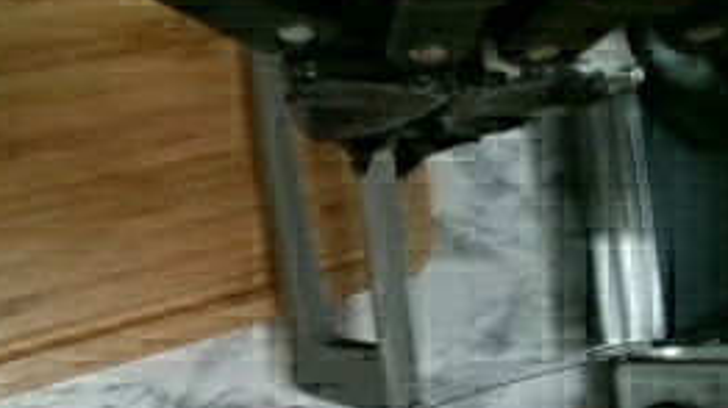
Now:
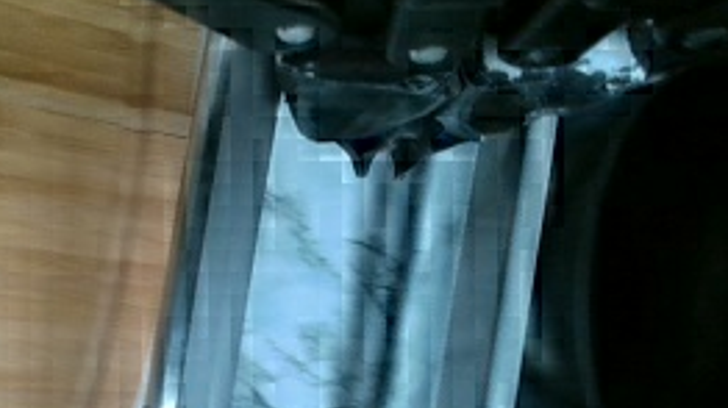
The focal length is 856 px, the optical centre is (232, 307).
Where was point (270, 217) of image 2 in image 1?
hidden
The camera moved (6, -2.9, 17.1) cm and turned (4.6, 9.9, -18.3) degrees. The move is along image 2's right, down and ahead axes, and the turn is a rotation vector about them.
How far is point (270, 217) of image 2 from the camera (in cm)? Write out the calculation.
In image 1: hidden, so can't triangulate
Depth: about 32.9 cm
